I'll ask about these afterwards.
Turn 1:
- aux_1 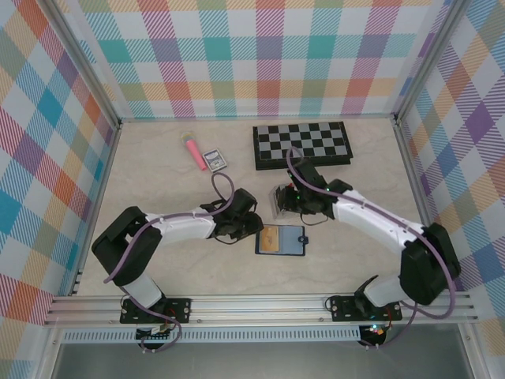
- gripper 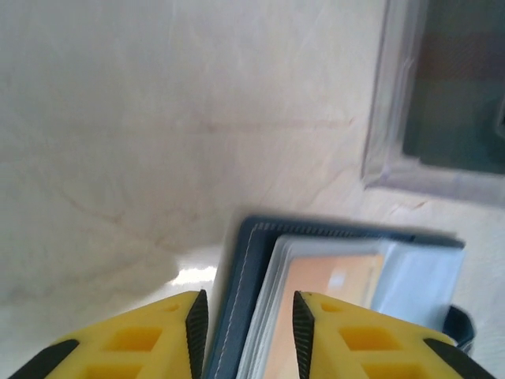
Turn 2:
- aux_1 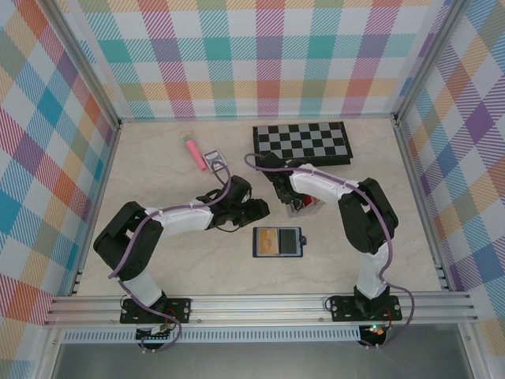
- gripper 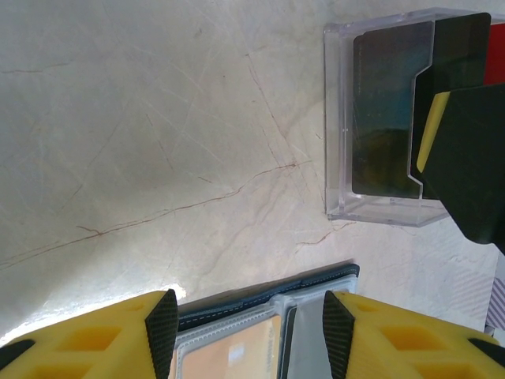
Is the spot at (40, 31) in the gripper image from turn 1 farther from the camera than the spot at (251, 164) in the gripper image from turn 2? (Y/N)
N.

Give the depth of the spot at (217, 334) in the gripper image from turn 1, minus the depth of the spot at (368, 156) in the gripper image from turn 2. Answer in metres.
-0.053 metres.

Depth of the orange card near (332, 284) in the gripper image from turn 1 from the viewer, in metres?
Approx. 0.125 metres.

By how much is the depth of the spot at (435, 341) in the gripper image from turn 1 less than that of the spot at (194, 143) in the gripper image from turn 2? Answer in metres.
0.063 metres.

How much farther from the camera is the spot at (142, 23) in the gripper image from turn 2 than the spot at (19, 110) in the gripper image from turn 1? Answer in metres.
0.032 metres.

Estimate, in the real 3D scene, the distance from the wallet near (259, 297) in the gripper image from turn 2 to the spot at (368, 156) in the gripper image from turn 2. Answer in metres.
Approx. 0.094 metres.

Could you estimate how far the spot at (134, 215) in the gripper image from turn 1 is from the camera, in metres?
Approx. 0.092 metres.

